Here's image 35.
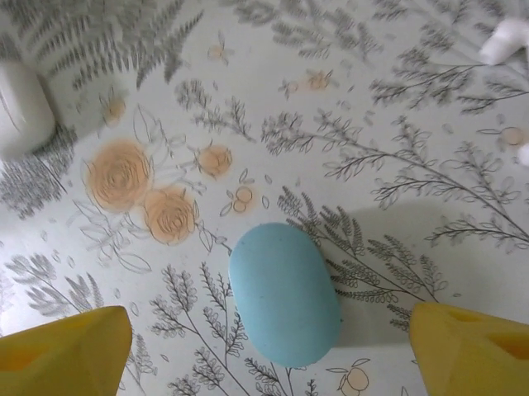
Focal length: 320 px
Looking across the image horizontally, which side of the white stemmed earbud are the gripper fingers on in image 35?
Left.
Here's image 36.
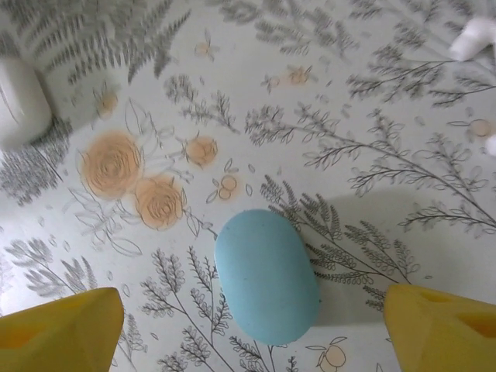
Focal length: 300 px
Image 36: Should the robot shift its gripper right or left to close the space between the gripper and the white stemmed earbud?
Right.
